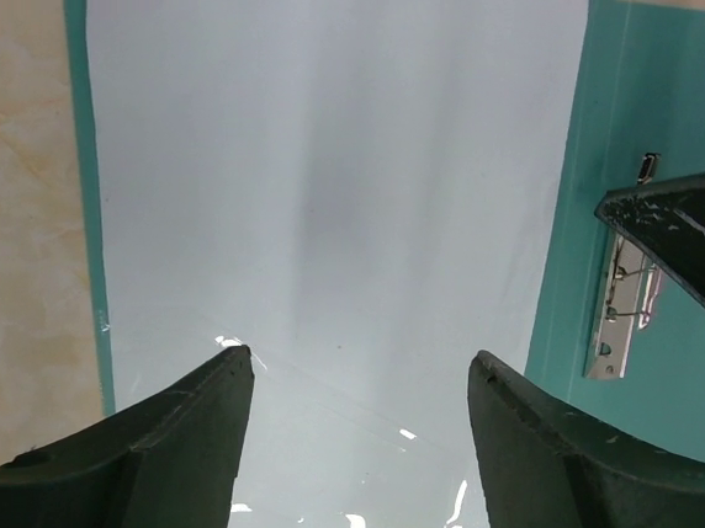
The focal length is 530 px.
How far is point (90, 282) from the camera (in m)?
0.227
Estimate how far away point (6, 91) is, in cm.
20.1
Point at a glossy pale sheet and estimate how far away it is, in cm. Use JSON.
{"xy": [329, 134], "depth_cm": 23.7}
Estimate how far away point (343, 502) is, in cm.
29.2
